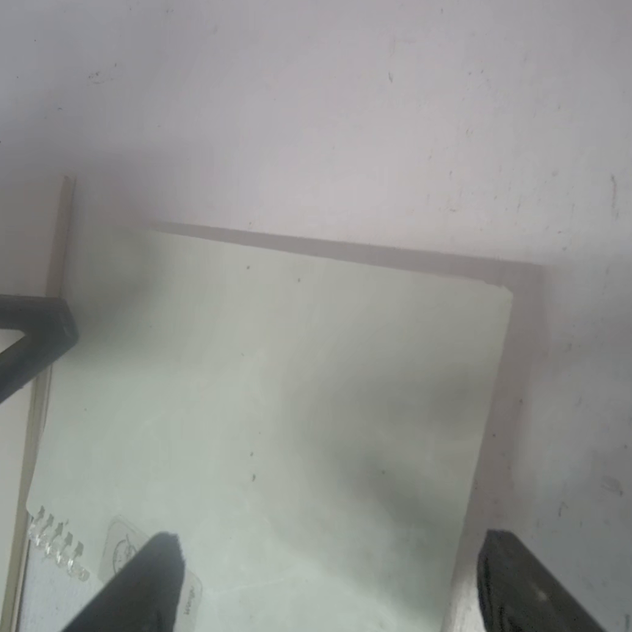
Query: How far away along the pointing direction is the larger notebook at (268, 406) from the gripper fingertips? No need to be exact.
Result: 5 centimeters
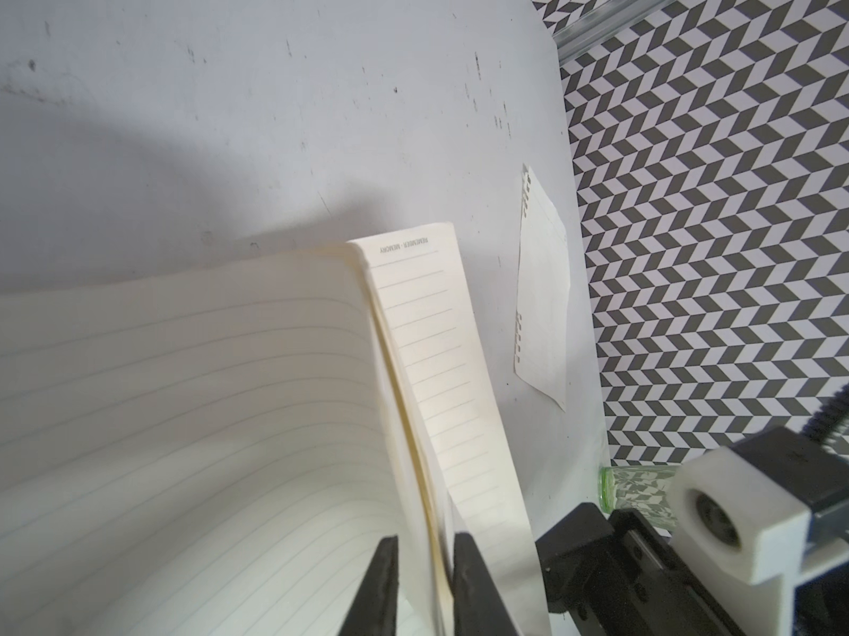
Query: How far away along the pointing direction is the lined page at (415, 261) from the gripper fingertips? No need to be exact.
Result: 13 centimeters
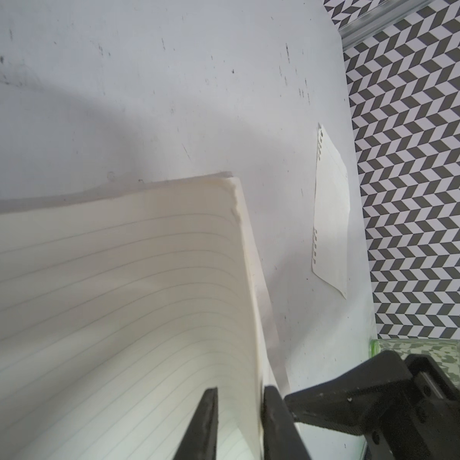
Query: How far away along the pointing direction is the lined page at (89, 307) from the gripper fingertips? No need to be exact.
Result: 2 centimeters
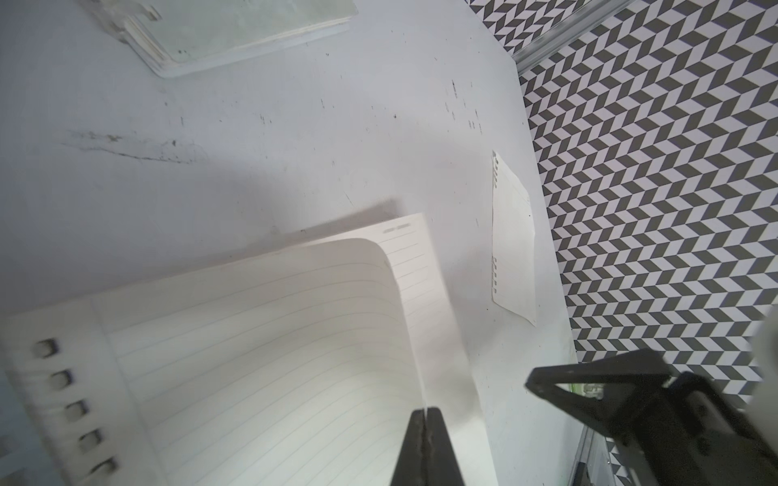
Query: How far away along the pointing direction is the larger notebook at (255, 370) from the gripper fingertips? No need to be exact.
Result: 2 centimeters
